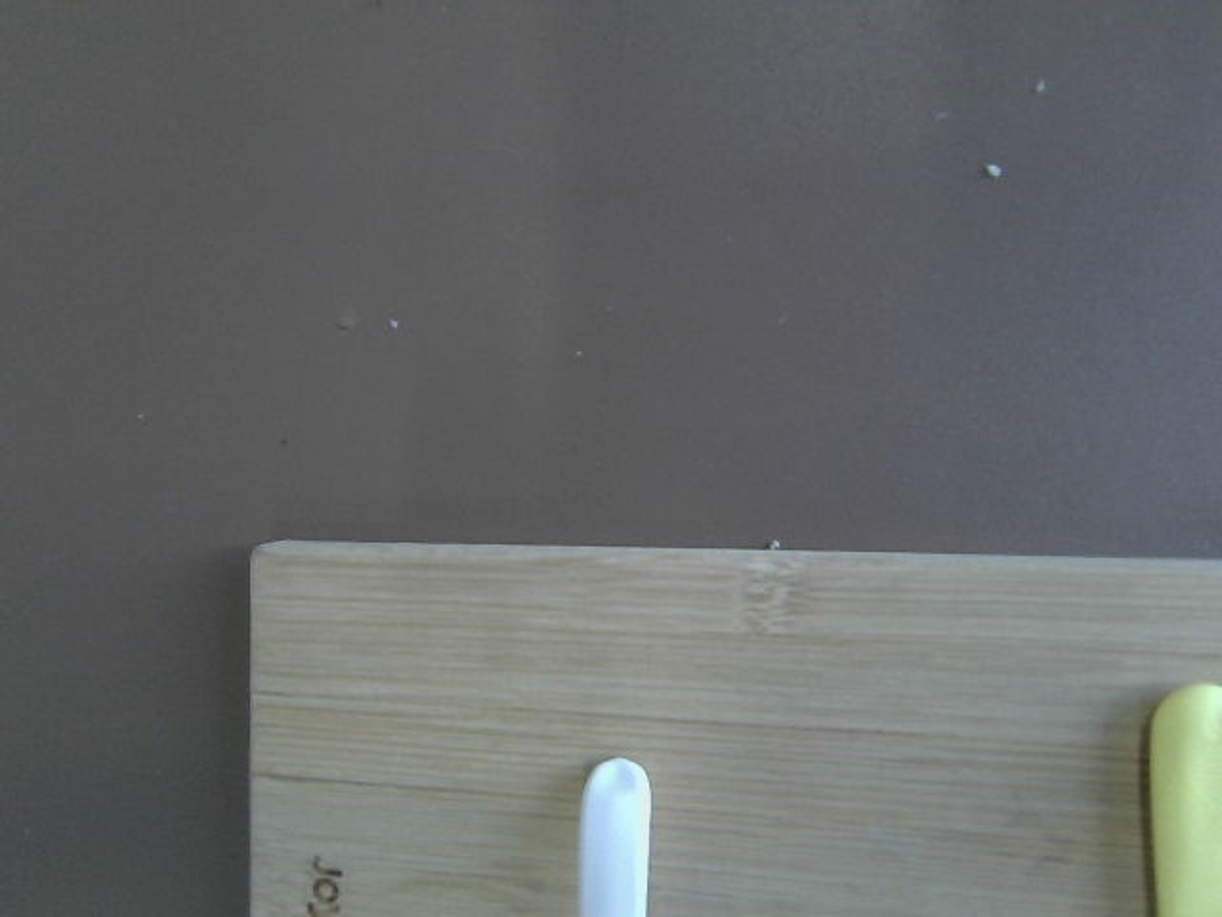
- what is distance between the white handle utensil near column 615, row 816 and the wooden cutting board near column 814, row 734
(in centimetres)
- 5.2 centimeters
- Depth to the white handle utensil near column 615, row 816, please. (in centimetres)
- 21.5 centimeters
